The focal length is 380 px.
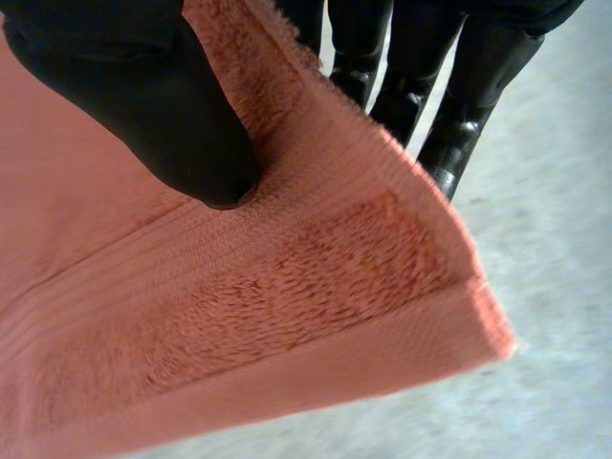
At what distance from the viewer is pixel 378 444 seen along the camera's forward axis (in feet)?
1.90

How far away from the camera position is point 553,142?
0.71 metres

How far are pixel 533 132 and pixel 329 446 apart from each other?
0.65 metres

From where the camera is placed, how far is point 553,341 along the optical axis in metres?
0.67

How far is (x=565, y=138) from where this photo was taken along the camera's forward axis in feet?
2.34

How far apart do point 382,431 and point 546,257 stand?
1.411 ft

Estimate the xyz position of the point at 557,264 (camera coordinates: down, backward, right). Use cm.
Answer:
(7.1, -69.2, 47.3)

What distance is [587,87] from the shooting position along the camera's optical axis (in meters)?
0.71

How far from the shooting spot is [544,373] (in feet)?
2.17

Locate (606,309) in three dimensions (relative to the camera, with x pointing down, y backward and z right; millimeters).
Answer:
(155, -697, 568)

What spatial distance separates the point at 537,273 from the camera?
68.2 centimetres

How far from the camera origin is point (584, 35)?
696 millimetres

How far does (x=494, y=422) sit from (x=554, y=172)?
46.3 cm

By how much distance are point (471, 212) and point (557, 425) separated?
1.313 ft

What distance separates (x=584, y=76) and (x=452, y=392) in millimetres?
630

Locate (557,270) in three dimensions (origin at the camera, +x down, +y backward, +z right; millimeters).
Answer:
(81, -691, 472)

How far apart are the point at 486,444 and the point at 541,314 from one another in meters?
0.25

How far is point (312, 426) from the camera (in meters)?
0.55
